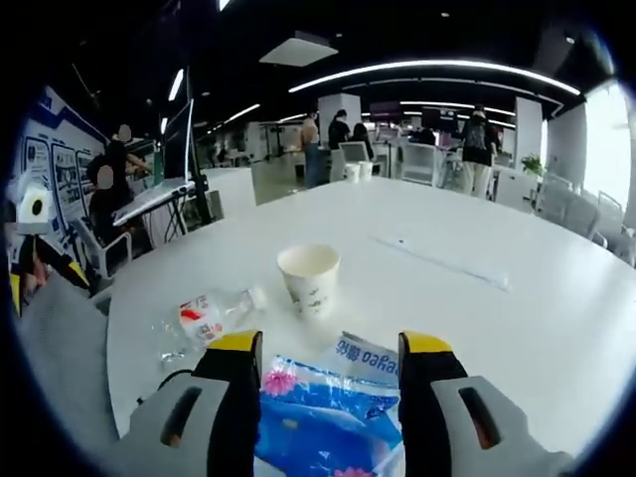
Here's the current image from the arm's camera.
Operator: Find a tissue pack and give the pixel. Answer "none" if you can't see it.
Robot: (328, 417)
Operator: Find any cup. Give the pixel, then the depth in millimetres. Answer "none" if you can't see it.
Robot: (308, 278), 215 mm
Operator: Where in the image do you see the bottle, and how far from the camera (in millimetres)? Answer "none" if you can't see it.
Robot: (204, 318), 198 mm
